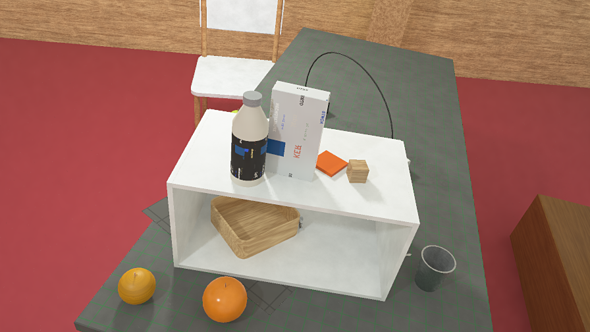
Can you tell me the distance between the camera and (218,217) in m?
0.88

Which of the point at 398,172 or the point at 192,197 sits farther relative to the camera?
the point at 192,197

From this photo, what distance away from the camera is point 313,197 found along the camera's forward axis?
0.71m

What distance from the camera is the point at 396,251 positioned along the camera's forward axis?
0.77m

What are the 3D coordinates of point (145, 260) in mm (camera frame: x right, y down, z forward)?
(-311, 197, 841)

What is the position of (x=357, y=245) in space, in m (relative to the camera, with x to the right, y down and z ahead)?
(0.144, 0.184, 0.934)

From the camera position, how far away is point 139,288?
729 mm

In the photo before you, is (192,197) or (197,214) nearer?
(192,197)

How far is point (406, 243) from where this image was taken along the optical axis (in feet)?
2.38

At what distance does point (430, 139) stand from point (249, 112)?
0.90m

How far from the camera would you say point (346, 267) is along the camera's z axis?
2.889 feet

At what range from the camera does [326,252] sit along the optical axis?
2.971 feet

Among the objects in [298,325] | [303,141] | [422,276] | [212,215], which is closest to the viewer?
[303,141]

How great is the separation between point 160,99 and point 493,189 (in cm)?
213.7

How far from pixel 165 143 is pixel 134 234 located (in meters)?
0.69

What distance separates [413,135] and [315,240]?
0.63 m

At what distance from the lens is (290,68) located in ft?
5.46
